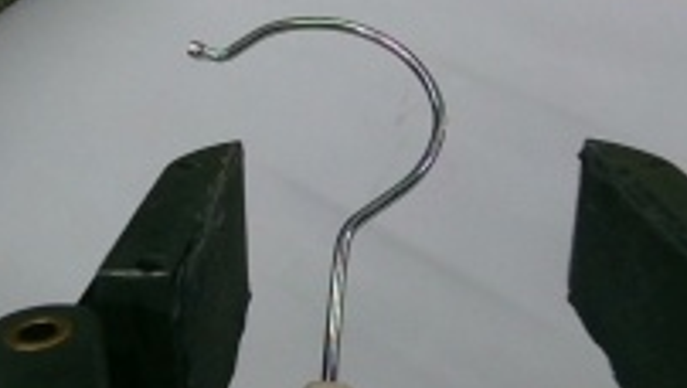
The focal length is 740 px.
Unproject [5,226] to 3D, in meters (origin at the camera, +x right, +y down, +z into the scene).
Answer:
(-0.108, 0.010, 0.238)

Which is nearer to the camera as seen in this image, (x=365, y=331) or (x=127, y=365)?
(x=127, y=365)

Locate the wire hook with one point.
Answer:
(437, 124)

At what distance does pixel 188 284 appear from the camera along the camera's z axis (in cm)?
7.6

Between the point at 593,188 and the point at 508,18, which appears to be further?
the point at 508,18

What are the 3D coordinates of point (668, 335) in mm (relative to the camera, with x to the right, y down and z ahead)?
(35, 15, 80)

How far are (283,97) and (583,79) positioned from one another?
97 millimetres

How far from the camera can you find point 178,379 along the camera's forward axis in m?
0.07

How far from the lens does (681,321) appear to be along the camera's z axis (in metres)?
0.08

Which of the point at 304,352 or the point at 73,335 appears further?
the point at 304,352

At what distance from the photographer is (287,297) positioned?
206 millimetres

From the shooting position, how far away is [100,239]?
22.8cm

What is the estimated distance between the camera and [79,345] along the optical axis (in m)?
0.07

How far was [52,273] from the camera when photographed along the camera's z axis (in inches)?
8.81

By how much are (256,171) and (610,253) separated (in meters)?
0.15

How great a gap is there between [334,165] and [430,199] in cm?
3.2

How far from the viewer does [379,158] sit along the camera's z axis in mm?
227

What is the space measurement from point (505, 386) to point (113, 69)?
0.583ft
